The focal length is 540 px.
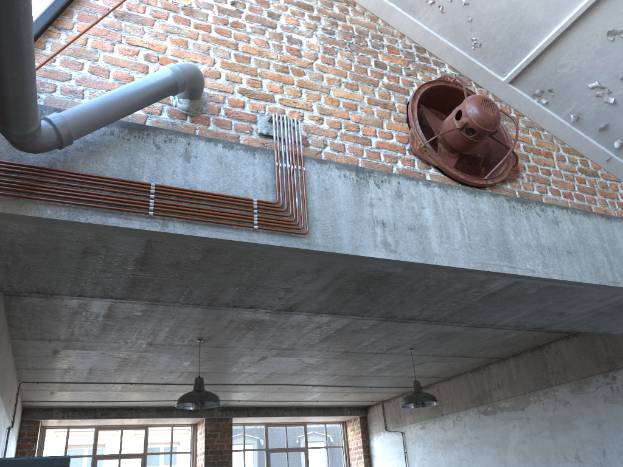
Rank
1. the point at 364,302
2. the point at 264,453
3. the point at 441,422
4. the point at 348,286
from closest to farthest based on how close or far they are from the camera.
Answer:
1. the point at 348,286
2. the point at 364,302
3. the point at 441,422
4. the point at 264,453

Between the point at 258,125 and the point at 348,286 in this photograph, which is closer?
the point at 258,125

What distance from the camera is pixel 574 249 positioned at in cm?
416

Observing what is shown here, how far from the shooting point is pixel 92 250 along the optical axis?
2.97 m

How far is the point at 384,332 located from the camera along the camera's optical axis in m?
6.62

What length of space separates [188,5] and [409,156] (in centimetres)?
191

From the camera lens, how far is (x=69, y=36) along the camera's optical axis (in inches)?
128

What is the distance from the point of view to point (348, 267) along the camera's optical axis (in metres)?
3.45

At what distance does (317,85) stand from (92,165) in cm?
179

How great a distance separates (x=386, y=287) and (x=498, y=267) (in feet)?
2.56

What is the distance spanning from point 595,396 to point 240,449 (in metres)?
7.22

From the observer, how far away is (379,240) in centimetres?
340

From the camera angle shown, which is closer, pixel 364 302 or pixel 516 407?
pixel 364 302

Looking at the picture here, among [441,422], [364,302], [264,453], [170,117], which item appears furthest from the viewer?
[264,453]

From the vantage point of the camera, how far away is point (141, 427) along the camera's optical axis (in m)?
10.7

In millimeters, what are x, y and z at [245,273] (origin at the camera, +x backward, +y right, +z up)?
(-3410, -417, -252)

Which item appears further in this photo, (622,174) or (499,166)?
(622,174)

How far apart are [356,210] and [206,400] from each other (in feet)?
11.2

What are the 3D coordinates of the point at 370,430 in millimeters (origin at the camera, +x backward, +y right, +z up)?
(-11717, 1288, -4274)

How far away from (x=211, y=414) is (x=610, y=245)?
8338 millimetres

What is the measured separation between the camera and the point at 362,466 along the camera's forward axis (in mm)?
11541

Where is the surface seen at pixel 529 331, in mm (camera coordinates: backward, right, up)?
(-7095, 2860, -1292)

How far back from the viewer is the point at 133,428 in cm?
1068
